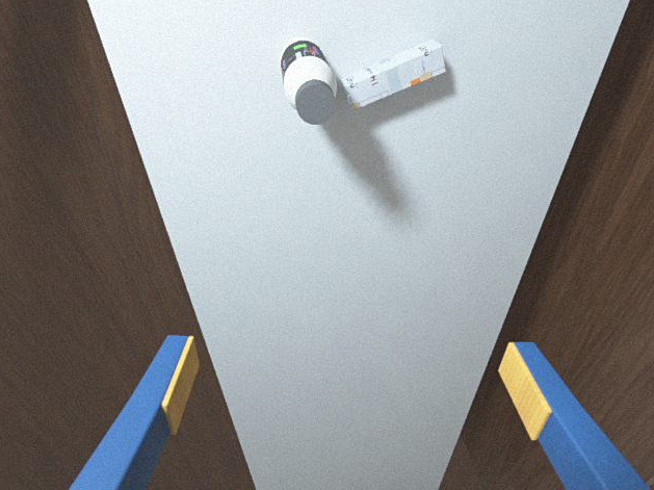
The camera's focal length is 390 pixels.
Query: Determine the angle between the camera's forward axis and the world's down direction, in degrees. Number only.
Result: 39
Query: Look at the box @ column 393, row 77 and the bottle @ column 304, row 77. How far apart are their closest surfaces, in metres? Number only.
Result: 0.022
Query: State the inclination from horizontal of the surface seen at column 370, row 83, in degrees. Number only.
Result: 1
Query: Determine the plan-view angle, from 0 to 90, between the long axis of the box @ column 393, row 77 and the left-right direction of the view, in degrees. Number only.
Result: 20
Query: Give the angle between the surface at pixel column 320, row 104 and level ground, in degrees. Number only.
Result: 0
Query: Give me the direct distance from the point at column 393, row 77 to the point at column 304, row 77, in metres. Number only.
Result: 0.127
